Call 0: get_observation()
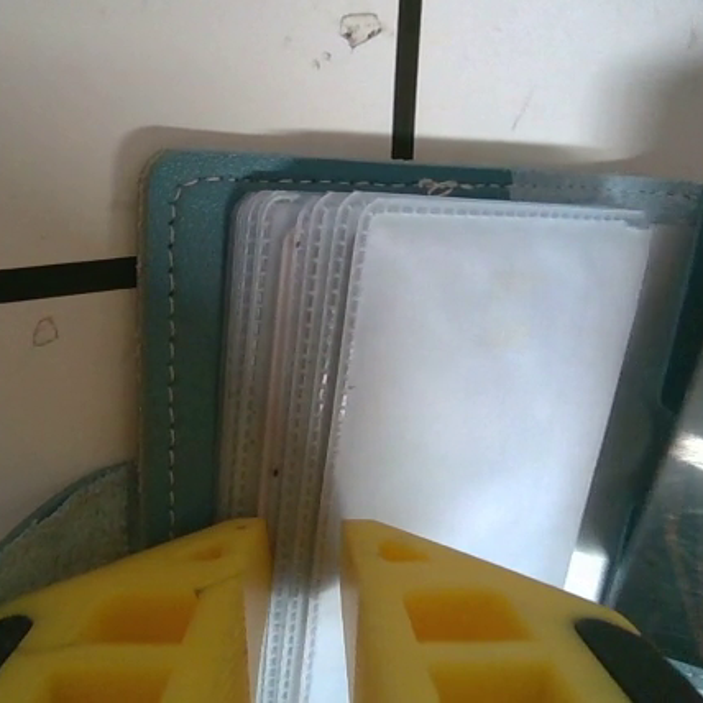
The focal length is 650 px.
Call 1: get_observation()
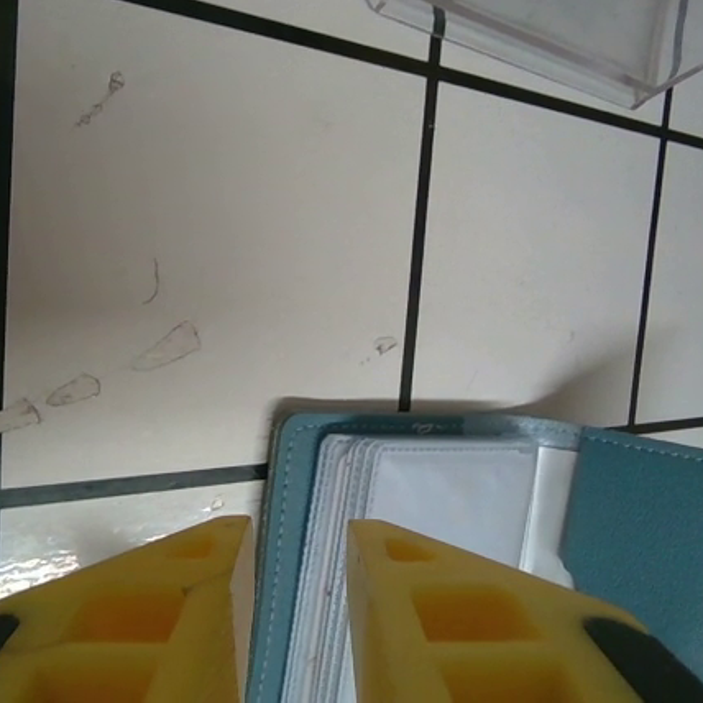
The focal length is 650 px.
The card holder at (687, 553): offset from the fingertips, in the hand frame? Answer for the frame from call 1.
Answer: The displacement from the fingertips to the card holder at (687, 553) in the end-effector frame is 105 mm right, 63 mm down and 58 mm forward.
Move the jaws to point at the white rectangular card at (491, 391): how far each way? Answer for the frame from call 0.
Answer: The alignment correction needed for the white rectangular card at (491, 391) in the gripper frame is 29 mm right and 19 mm up.
